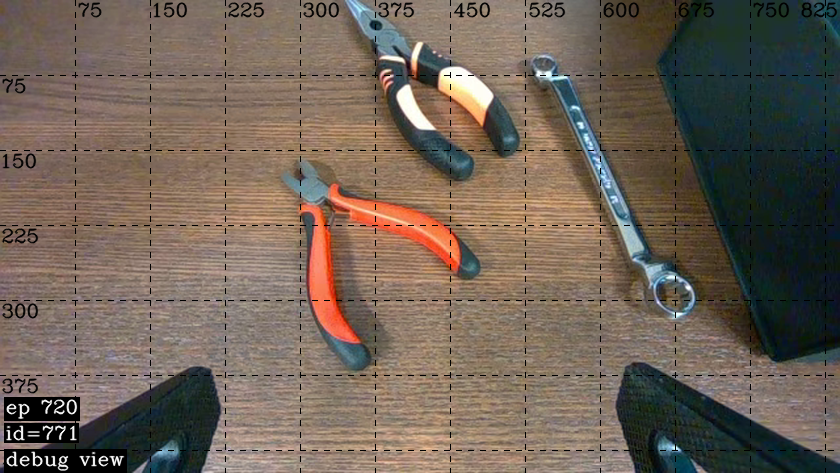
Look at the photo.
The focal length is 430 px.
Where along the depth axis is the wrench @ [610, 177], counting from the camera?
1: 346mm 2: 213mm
2
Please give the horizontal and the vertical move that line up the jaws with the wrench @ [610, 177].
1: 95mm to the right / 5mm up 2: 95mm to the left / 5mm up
1
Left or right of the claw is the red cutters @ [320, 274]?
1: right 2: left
2
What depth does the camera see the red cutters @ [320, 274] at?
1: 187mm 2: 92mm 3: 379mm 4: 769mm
1
